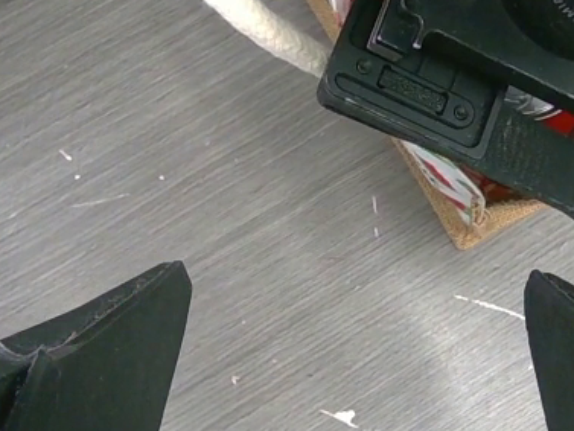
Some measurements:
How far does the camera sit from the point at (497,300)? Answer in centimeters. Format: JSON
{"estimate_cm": 34.7}
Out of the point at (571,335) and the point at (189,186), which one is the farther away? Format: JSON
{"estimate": "point at (189,186)"}
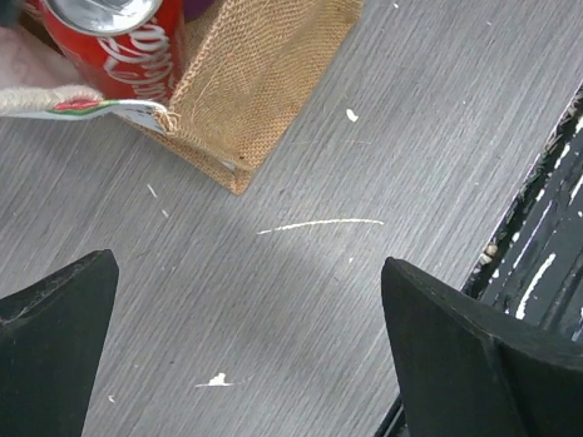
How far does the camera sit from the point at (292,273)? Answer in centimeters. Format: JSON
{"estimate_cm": 31.3}
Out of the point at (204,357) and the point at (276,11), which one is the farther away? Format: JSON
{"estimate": "point at (204,357)"}
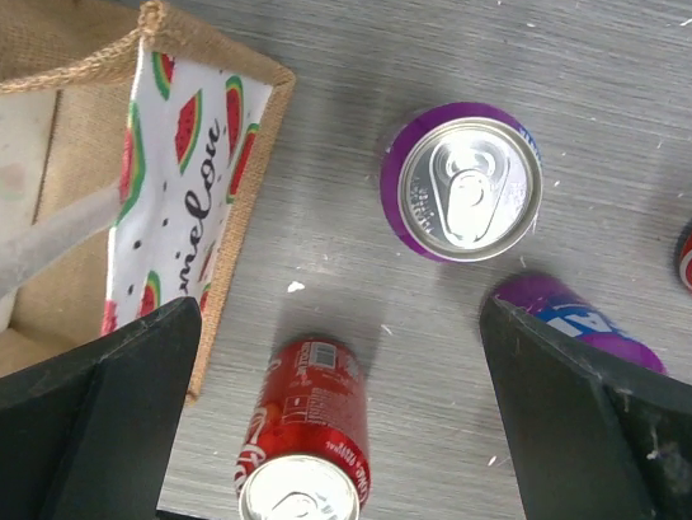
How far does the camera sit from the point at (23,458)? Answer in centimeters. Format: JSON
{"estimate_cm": 7.0}
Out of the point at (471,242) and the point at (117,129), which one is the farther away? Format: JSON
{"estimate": "point at (117,129)"}
